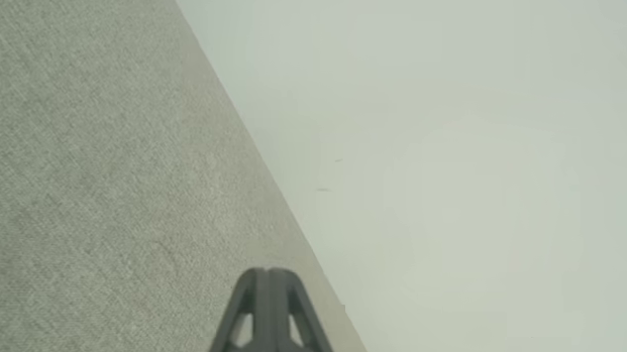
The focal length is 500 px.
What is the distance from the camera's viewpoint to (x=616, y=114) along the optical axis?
0.647 m

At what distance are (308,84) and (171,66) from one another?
0.288 meters

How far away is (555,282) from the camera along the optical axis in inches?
29.58

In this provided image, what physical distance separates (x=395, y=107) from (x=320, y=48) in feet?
0.380

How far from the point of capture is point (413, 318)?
0.779 m

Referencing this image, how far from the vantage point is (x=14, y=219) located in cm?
16.4

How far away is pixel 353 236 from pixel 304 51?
0.262m

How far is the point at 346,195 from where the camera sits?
689 millimetres

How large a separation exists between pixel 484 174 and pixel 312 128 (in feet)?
0.764

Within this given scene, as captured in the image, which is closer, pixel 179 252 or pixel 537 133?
pixel 179 252

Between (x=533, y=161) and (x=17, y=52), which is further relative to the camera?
(x=533, y=161)

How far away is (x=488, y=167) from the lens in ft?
2.220

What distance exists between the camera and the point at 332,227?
2.323ft

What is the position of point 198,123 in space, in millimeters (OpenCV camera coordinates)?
(-82, -37, 355)

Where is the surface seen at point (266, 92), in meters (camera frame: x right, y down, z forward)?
(-0.059, -0.101, 0.629)

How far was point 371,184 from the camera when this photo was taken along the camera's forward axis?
0.684 m

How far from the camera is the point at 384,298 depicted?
2.498ft

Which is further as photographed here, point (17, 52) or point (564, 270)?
point (564, 270)

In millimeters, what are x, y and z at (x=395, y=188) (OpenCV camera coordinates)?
(109, 18, 687)

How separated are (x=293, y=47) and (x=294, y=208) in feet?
0.688

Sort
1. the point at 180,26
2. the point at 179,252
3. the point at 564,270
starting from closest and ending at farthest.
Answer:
the point at 179,252
the point at 180,26
the point at 564,270

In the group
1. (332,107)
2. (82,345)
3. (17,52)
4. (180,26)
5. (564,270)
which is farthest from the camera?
(564,270)

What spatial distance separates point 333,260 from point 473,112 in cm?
26.9
